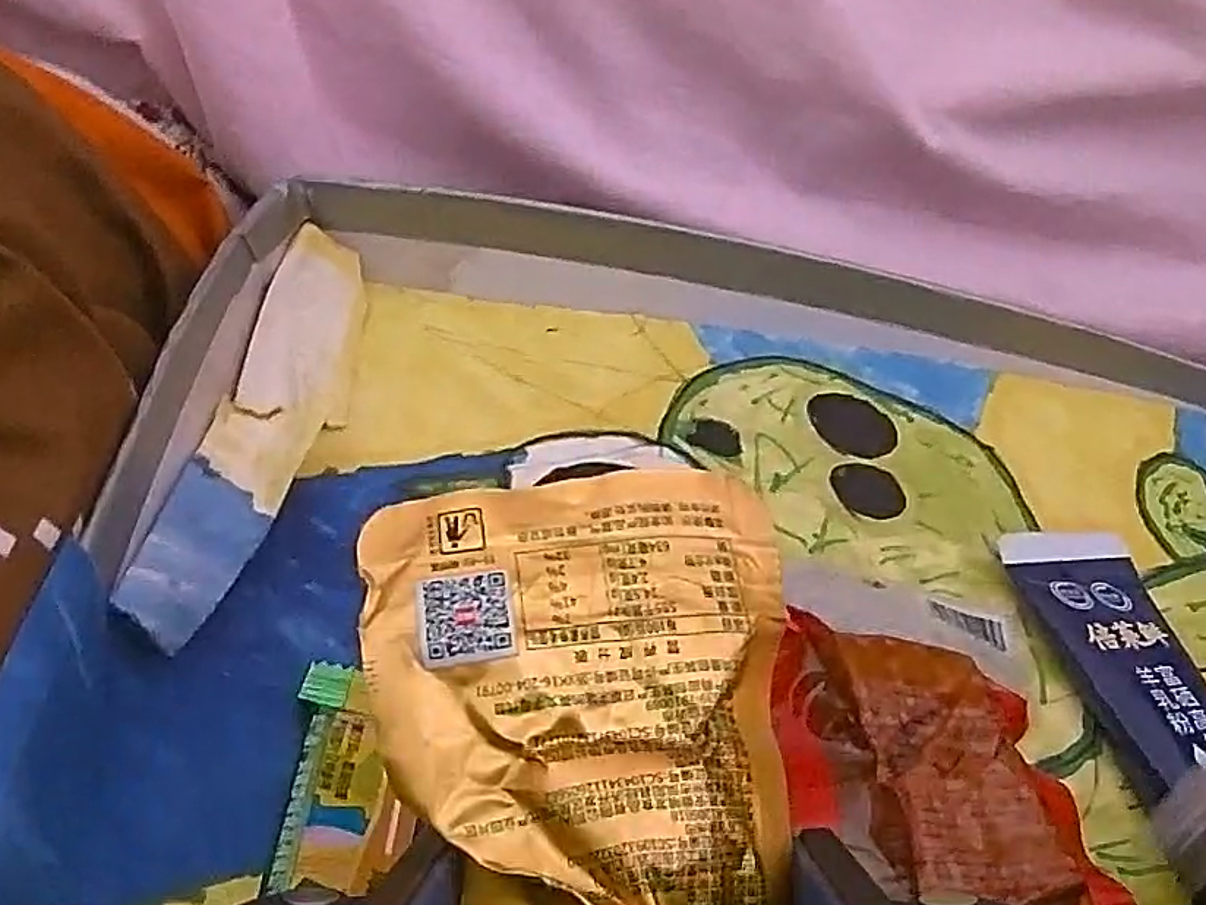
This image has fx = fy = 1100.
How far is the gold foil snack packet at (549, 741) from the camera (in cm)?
14.5
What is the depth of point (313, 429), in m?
0.239
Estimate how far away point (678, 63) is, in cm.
28.3
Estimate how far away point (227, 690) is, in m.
0.189
